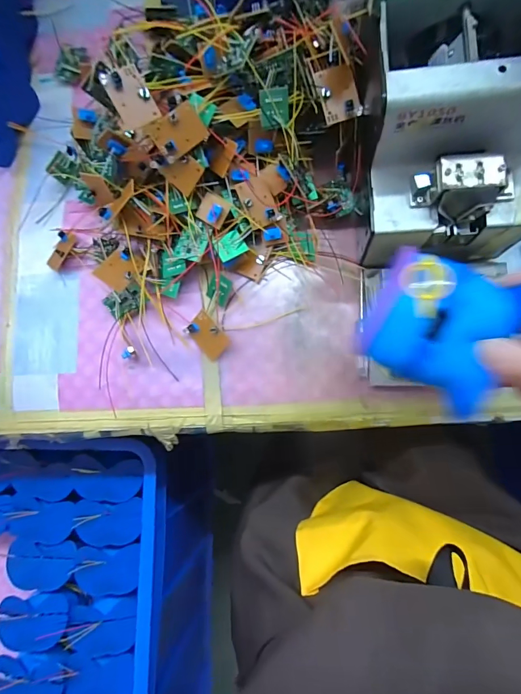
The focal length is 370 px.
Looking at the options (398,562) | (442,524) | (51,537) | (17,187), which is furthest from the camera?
(51,537)

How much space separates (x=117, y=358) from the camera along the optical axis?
1.218 feet

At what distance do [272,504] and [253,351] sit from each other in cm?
20.5

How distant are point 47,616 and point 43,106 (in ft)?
2.10

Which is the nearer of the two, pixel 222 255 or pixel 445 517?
pixel 222 255

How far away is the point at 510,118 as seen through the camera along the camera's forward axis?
24.8cm

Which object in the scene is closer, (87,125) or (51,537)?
(87,125)

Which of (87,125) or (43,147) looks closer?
(87,125)

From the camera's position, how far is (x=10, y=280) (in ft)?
1.31

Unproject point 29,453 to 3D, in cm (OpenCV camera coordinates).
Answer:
(-32.1, 14.8, 51.3)

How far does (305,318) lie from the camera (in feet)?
1.18

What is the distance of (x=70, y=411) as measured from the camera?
0.38m

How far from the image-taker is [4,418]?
39.0 centimetres

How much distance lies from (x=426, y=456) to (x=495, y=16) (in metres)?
0.38

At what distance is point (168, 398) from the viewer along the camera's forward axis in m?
0.37

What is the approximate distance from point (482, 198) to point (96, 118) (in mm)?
362

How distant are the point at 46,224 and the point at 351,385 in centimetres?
36.6

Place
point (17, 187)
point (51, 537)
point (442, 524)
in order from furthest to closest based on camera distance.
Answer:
point (51, 537)
point (17, 187)
point (442, 524)

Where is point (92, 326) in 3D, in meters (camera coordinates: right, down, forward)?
(-0.174, -0.021, 0.382)

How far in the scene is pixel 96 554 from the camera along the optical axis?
0.49 meters

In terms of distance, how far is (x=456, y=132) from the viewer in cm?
25.8

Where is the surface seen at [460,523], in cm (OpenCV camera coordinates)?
(20.5, 18.1, 37.8)

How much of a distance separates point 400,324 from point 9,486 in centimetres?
54.3
